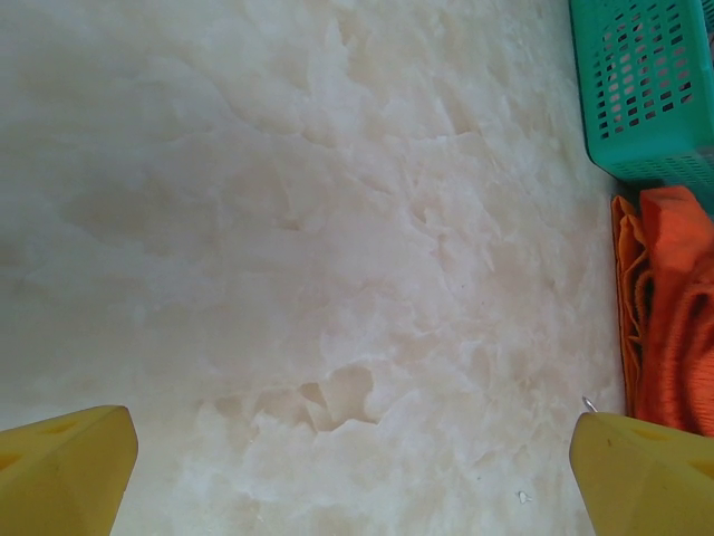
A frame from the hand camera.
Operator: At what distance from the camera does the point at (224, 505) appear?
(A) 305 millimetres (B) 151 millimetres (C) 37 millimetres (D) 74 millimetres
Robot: B
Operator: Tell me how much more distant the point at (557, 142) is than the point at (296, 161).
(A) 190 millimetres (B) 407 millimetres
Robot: A
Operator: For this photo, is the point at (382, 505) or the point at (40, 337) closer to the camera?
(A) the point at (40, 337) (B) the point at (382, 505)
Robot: A
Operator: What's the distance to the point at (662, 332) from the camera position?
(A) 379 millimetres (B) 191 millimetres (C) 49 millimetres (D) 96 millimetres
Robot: A
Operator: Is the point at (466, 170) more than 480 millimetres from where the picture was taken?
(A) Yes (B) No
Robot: B
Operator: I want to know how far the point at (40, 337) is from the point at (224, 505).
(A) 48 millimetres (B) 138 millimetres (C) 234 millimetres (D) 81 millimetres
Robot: D
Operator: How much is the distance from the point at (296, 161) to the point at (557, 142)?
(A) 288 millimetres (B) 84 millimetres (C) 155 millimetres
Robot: A
